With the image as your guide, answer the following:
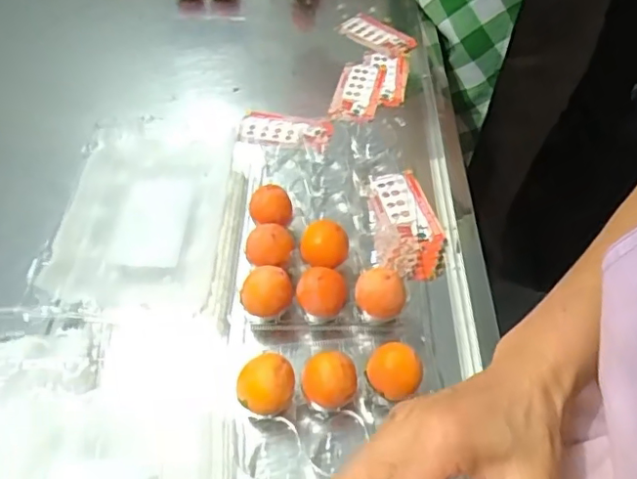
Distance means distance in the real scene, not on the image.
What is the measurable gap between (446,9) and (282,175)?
0.302 m

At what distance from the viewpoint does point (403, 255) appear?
0.500 meters

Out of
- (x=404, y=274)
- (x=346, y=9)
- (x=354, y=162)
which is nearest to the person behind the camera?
(x=404, y=274)

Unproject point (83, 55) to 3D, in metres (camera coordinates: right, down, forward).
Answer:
(-0.272, -0.213, 0.664)

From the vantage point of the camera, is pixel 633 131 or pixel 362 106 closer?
pixel 362 106

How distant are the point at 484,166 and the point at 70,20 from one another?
57.1 centimetres

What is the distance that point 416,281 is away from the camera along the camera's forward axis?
0.486 metres

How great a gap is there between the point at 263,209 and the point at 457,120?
372mm

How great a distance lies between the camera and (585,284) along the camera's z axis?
310mm

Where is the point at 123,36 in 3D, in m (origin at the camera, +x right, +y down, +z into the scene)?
(-0.230, -0.239, 0.677)

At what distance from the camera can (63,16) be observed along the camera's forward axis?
0.680 metres

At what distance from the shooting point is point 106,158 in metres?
0.539

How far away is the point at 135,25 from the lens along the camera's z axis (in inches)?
26.83

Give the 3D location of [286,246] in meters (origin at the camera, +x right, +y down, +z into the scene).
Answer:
(-0.026, 0.006, 0.460)

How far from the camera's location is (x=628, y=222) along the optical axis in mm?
351

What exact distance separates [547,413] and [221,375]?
272 millimetres

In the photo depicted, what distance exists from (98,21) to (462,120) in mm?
468

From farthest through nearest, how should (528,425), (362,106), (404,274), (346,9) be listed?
(346,9), (362,106), (404,274), (528,425)

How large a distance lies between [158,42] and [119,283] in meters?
0.348

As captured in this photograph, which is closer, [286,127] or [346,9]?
[286,127]

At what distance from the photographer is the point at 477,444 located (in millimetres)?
248

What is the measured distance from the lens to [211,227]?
0.519 metres

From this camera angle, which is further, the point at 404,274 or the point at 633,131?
the point at 633,131
